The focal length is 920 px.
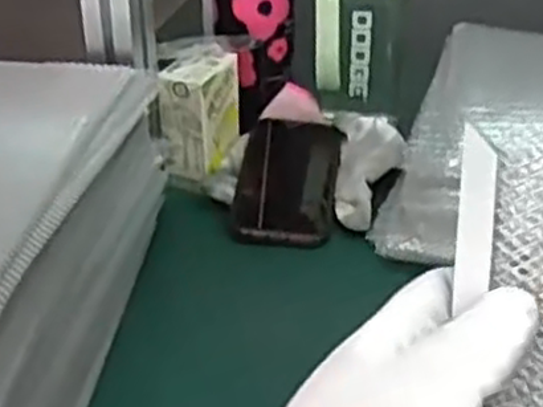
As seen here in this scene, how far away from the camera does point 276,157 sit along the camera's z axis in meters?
0.933

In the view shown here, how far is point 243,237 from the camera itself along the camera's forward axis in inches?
29.04

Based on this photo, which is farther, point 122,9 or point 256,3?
point 256,3

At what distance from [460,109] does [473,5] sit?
0.741 meters

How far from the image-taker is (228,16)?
0.822 meters

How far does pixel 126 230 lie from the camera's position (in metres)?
0.665

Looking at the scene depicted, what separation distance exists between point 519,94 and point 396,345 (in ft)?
1.717

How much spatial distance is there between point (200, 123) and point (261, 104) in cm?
11.8

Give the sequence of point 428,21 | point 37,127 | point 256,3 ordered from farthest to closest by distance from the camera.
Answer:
point 428,21 → point 256,3 → point 37,127

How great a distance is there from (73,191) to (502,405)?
34.6 cm

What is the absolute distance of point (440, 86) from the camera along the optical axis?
794 millimetres

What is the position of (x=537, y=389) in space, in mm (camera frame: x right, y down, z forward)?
(81, 57, 274)

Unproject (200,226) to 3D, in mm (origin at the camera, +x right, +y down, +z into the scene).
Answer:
(-56, 18, 751)

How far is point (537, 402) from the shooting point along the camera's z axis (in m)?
0.274

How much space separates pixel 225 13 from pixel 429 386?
24.41 inches

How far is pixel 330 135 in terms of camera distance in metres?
0.856

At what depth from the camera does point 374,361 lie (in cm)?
27.0

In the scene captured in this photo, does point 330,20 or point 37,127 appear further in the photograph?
point 330,20

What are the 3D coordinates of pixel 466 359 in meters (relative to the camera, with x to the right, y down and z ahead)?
(0.055, 0.044, 0.255)

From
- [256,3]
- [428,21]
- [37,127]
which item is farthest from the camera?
[428,21]

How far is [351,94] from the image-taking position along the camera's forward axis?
855mm

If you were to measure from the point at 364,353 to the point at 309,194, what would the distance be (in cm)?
65.5

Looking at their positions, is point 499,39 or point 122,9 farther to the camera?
point 499,39
